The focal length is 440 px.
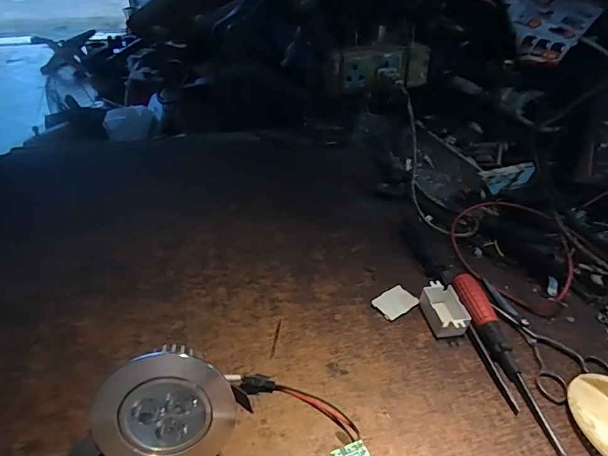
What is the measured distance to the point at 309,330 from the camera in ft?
1.231

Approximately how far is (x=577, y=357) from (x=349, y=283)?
0.665 ft

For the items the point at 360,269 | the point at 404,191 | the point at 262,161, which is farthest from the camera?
the point at 262,161

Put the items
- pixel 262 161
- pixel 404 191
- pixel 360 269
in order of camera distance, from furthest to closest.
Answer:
pixel 262 161 > pixel 404 191 > pixel 360 269

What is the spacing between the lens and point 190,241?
44.7cm

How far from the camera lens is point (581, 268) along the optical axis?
464mm

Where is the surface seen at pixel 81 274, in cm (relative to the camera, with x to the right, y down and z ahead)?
(-20.1, 4.2, 39.8)

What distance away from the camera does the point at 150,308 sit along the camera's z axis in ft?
1.237

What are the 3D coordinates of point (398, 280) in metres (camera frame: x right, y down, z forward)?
(0.092, 0.051, 0.425)

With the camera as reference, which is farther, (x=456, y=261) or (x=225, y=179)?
(x=225, y=179)

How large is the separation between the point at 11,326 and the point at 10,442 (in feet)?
0.326

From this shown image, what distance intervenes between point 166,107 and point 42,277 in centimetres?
175.8

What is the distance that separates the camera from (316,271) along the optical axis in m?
0.433

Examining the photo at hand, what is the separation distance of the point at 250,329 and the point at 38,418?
15.9 centimetres

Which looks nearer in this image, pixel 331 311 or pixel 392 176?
pixel 331 311

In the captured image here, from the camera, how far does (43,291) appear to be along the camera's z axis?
0.378 meters

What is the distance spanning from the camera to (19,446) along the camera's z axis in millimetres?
280

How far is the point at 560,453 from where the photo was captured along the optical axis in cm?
30.8

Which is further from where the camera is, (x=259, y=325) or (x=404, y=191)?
(x=404, y=191)

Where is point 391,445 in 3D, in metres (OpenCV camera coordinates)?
(0.061, 0.151, 0.304)

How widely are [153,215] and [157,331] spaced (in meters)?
0.154

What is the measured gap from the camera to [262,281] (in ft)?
1.361

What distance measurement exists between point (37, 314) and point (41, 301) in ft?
0.043
